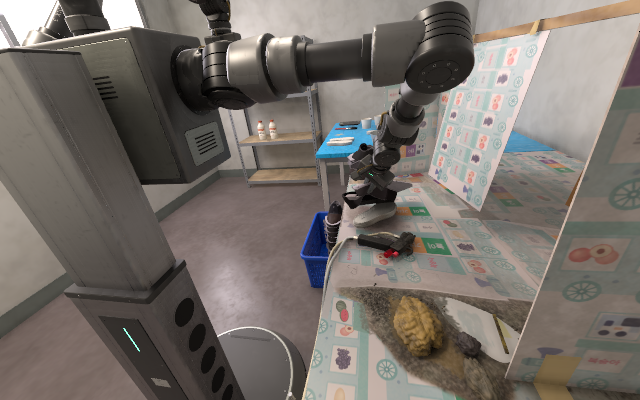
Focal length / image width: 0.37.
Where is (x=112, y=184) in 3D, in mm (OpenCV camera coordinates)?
(-362, -27, 440)

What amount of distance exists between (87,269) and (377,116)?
2464mm

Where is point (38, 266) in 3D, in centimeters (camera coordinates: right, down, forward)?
(-195.9, 46.3, 175.5)

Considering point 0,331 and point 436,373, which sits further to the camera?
point 0,331

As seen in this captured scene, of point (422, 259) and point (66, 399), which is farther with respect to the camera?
point (66, 399)

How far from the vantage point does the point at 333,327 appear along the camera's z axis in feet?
1.879

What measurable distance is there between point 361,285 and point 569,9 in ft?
5.995

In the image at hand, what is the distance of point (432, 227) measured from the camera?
87.3cm

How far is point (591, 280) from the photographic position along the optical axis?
329mm

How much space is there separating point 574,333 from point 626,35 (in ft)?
4.560

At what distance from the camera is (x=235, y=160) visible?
3685 millimetres

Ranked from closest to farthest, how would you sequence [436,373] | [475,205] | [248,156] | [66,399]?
[436,373] → [475,205] → [66,399] → [248,156]

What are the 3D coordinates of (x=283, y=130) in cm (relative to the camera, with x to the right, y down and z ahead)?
(-48.4, -92.3, 334.9)

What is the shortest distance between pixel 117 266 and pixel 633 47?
75.6cm

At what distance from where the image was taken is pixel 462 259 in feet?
2.364

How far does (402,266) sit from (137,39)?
75.8 cm

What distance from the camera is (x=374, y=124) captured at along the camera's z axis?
8.324 ft

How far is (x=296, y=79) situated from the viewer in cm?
43.5

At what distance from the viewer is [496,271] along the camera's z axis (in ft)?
2.191

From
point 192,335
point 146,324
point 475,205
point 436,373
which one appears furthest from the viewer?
point 475,205

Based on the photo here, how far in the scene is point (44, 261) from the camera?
70.38 inches

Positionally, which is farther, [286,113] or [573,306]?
[286,113]

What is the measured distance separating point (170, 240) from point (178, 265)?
213.6 centimetres
